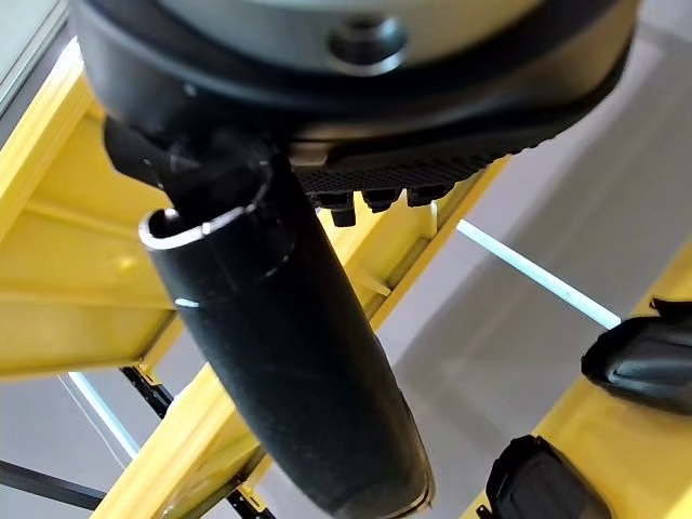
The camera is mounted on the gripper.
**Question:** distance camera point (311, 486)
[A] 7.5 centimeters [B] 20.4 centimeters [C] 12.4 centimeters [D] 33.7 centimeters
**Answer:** A

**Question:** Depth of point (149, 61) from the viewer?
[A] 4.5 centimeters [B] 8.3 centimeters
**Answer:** A

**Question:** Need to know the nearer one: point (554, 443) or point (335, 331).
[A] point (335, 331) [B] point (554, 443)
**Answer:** A

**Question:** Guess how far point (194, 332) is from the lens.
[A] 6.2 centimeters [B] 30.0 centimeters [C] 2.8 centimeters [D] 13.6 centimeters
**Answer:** A

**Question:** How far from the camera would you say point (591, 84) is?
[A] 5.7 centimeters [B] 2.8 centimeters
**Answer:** A

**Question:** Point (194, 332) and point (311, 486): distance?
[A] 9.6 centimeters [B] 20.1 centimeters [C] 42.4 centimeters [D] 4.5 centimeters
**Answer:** D

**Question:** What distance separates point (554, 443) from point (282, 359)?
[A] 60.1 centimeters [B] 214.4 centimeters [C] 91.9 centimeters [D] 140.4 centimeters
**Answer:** A

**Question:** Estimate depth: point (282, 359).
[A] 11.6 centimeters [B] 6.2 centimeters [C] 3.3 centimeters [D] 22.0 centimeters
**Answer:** B

